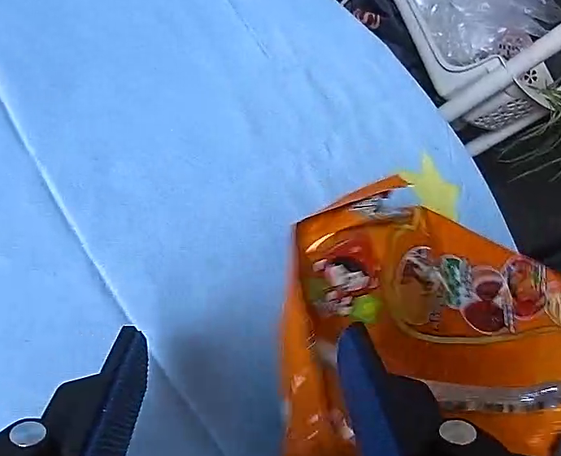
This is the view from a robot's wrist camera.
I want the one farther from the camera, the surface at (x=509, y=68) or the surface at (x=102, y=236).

The surface at (x=509, y=68) is the more distant one.

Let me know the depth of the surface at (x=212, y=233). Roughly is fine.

175 mm, roughly.

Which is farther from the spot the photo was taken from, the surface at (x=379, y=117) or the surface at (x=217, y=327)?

The surface at (x=379, y=117), by depth.

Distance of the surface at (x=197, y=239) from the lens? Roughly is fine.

Maybe 170 mm.

